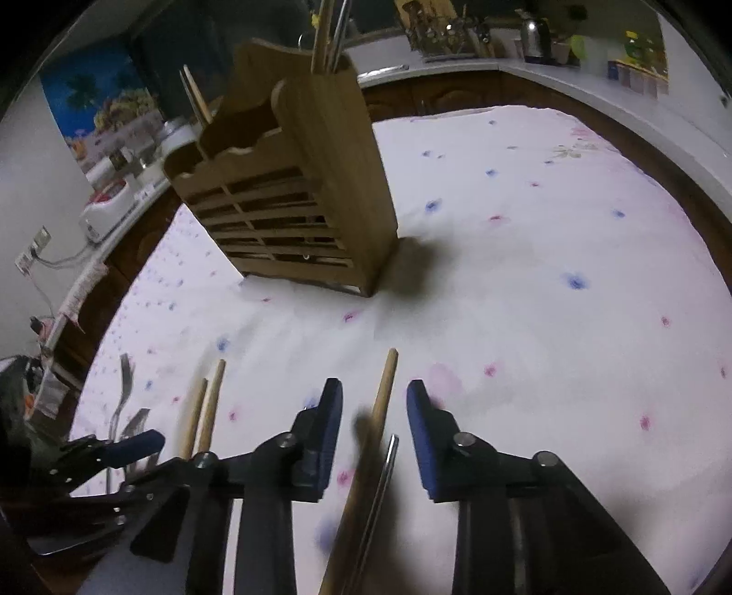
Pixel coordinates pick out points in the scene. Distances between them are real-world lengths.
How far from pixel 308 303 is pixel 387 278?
5.6 centimetres

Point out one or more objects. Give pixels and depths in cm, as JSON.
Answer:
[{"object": "slatted wooden utensil holder", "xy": [297, 206], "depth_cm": 13.8}, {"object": "metal chopstick", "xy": [385, 467], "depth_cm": 11.5}, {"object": "wooden chopstick", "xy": [383, 393], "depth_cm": 13.7}]

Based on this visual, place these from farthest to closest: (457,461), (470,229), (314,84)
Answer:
(470,229) → (314,84) → (457,461)

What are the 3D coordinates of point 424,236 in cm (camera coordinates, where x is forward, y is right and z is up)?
(19.9, 3.9, 5.6)

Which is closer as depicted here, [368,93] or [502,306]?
[502,306]

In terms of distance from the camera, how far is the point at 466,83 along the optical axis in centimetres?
73.8

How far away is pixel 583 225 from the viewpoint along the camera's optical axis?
0.518 feet

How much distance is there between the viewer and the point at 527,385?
0.379ft

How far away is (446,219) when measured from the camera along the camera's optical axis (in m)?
0.203

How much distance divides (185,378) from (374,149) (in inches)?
8.52

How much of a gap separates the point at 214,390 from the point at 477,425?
0.546 ft

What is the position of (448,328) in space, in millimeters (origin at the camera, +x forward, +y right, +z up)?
(148, 42, -9)

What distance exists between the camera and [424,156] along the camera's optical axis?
282 mm

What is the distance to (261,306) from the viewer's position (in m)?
0.205

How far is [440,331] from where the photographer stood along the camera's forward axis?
0.149 m

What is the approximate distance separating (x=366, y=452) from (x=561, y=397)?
9.6 centimetres

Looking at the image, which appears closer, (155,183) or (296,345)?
(296,345)

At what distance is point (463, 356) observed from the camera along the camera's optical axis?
13.6 centimetres
